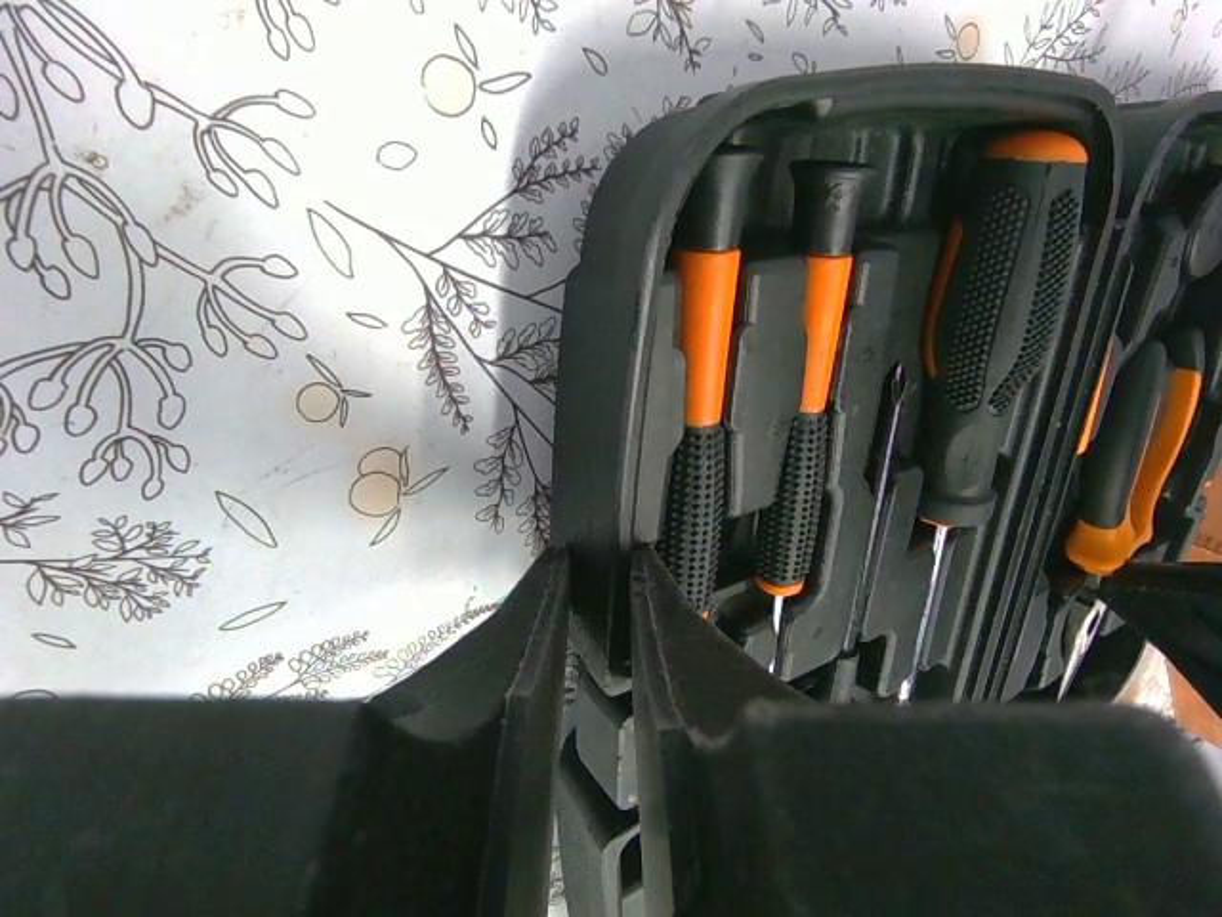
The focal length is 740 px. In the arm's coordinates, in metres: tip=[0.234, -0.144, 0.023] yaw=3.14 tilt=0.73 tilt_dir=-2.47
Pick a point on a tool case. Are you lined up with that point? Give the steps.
Tool case: at (919, 125)
Spot straight below the gripper: (557, 531)
Gap right in the image ≈ 0.076 m
Gap up in the image ≈ 0.080 m
Image right, in the arm's axes = (cos(yaw), sin(yaw)) = (cos(3.14), sin(3.14)) = (-1.000, 0.002)
Image up, in the arm's axes = (-sin(yaw), cos(yaw)) = (-0.002, -1.000)
Move = gap right · image right + gap up · image up = 0.076 · (-1.000, 0.002) + 0.080 · (-0.002, -1.000) = (-0.076, -0.080) m
Target = tip + move = (0.234, -0.144) + (-0.076, -0.080) = (0.158, -0.224) m
Length of the move = √((-0.076)² + (-0.080)²) = 0.110 m
Lined up (within 0.02 m)? 0.110 ≥ 0.02, so no
